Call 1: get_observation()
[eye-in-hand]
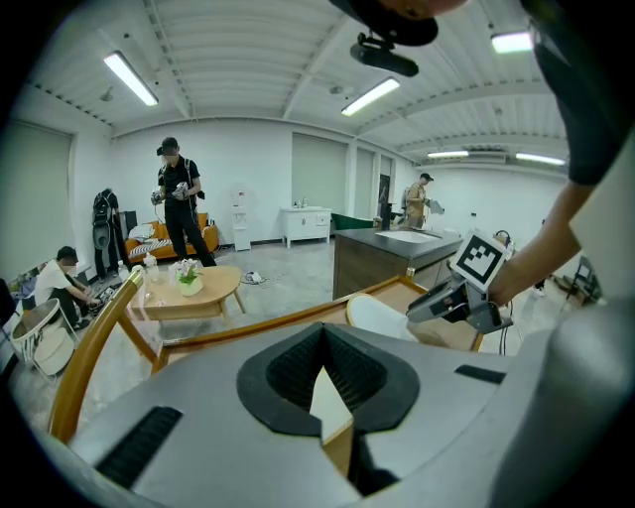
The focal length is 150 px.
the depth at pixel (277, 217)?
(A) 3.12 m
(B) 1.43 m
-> A
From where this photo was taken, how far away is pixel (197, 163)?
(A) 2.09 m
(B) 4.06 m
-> A
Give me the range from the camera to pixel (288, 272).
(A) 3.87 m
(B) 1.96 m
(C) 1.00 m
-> B
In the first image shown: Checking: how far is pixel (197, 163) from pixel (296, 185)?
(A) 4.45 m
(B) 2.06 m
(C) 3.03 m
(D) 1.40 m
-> B
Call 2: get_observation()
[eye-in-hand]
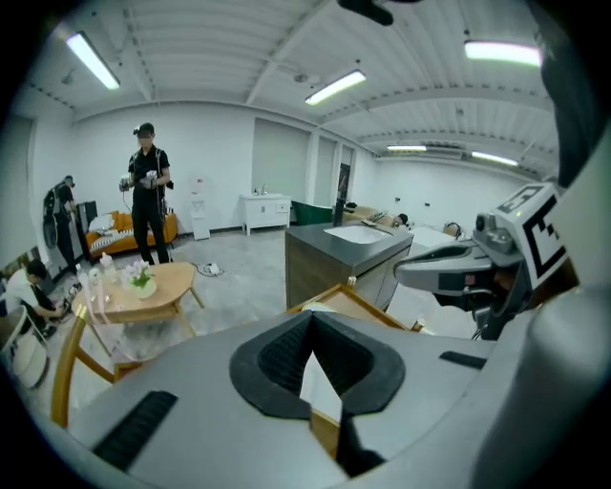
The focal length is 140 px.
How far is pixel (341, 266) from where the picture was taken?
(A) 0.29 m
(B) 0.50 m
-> B
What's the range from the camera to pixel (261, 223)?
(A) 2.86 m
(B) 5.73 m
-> A
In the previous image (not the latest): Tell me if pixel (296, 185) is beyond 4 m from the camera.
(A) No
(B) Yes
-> A
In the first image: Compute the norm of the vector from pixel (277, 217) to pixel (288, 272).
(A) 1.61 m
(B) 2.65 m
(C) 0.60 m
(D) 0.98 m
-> A
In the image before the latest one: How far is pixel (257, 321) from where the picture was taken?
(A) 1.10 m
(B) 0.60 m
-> A
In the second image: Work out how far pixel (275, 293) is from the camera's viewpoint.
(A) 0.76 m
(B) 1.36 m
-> B
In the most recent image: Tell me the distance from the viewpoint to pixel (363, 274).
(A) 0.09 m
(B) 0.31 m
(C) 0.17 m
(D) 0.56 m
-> D
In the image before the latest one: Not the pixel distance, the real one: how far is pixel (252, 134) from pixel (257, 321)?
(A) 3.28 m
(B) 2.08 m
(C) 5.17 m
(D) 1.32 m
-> A
